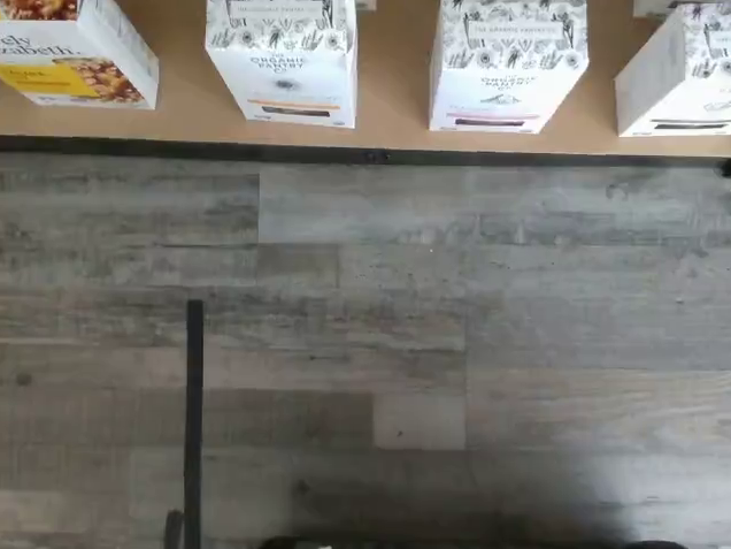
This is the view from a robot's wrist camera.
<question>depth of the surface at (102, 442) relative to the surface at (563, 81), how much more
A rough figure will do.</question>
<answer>199 mm</answer>
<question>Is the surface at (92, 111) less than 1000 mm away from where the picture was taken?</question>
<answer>yes</answer>
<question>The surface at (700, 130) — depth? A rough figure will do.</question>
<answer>718 mm</answer>
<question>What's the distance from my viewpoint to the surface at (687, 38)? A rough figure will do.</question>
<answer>574 mm</answer>
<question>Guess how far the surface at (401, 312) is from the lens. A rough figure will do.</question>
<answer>810 mm</answer>
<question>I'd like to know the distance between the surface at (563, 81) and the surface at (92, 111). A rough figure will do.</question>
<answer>497 mm</answer>
